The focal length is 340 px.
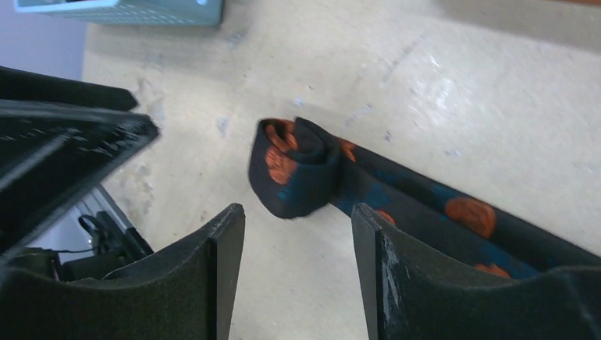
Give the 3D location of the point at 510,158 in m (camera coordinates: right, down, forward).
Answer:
(0.096, -0.005, 0.154)

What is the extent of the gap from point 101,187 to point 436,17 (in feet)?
1.589

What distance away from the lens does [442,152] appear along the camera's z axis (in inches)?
6.84

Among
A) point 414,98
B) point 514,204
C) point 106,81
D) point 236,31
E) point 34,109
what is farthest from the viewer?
point 106,81

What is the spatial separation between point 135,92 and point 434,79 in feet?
1.115

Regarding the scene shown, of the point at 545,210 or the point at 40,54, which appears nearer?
the point at 545,210

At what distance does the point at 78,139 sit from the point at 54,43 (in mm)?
474

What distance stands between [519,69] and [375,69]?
72mm

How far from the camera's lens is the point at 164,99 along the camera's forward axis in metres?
0.349

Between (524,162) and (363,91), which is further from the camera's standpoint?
(363,91)

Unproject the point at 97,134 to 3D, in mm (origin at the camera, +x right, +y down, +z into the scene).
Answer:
(-88, -15, 147)

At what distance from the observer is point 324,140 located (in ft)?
0.666

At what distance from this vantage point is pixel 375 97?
196 millimetres

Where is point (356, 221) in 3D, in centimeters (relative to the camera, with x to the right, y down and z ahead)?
(2.4, 2.2, 14.5)

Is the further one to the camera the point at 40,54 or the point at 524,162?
the point at 40,54

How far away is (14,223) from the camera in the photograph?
0.139m

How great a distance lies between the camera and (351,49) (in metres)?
0.205

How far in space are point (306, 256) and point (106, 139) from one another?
14.6 centimetres

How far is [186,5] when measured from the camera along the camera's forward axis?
0.824ft

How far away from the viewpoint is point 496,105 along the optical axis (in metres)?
0.157

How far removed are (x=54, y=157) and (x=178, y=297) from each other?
0.357 ft

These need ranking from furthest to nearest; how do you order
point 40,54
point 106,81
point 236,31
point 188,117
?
point 40,54
point 106,81
point 188,117
point 236,31

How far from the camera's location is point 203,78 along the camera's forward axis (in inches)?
11.92
